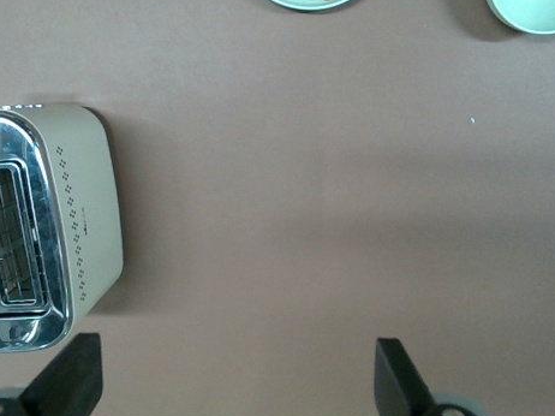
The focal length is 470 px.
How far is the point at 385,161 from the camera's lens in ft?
1.995

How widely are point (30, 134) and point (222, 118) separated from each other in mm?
238

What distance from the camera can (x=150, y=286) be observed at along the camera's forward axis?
2.158 ft

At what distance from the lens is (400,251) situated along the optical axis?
2.087ft

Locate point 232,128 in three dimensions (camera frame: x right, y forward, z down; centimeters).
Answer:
(-5.9, 60.3, -10.4)

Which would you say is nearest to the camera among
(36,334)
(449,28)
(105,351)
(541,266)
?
(36,334)

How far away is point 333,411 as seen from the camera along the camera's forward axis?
0.697m

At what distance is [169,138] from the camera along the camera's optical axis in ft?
1.995

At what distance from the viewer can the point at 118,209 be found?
0.608m

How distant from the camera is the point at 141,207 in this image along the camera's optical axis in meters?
0.630

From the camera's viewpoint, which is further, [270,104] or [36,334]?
[270,104]

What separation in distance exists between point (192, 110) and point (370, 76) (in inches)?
9.11

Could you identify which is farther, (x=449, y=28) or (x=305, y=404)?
(x=305, y=404)

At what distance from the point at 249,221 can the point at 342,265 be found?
0.141 metres

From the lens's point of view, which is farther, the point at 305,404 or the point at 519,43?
the point at 305,404

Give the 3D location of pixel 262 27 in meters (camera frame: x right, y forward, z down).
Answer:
(-0.019, 0.572, -0.226)

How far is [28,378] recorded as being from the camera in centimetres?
69.7

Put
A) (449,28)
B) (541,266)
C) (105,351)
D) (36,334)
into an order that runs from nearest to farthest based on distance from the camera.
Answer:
(36,334) < (449,28) < (541,266) < (105,351)

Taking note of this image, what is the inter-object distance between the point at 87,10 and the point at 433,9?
433 mm

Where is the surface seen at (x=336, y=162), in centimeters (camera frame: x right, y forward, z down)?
(7.7, 61.0, -5.9)

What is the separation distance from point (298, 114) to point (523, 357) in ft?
1.528

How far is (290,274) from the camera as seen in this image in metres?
0.648

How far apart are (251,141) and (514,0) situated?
361 mm
